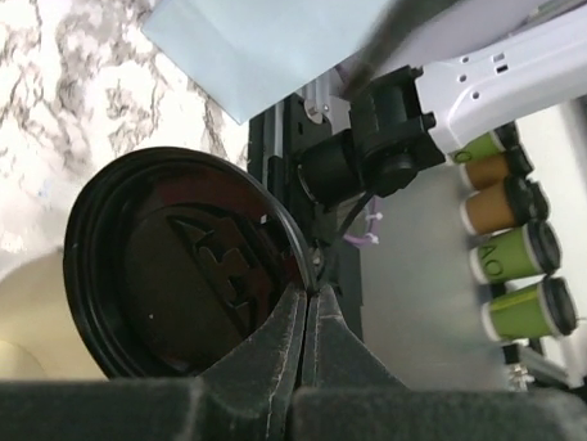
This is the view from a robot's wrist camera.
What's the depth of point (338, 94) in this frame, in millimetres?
630 millimetres
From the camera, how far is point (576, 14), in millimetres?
353 millimetres
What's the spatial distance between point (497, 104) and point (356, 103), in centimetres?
12.4 centimetres
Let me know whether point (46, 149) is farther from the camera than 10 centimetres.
Yes
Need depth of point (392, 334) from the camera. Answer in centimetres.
53.7 centimetres
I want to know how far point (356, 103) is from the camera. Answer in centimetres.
44.6 centimetres
